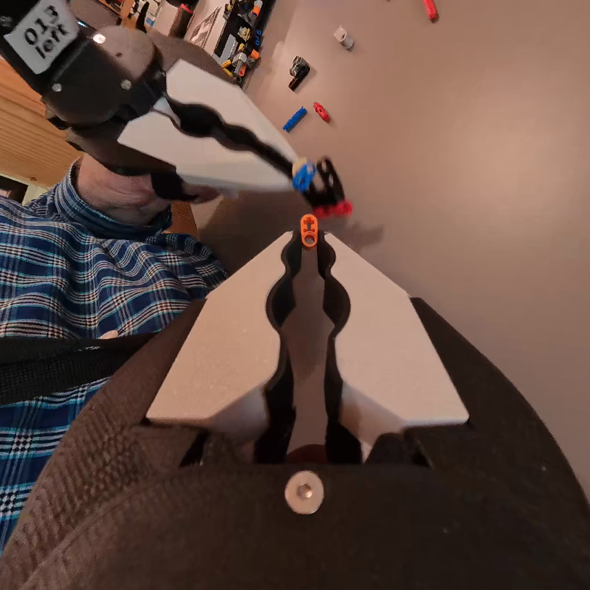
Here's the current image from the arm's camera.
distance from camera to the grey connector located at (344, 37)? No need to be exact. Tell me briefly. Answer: Roughly 22 centimetres from the viewpoint.
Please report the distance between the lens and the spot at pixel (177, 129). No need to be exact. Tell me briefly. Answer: 18 centimetres, roughly.
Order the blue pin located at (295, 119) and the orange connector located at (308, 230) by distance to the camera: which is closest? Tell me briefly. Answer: The orange connector sits closer.
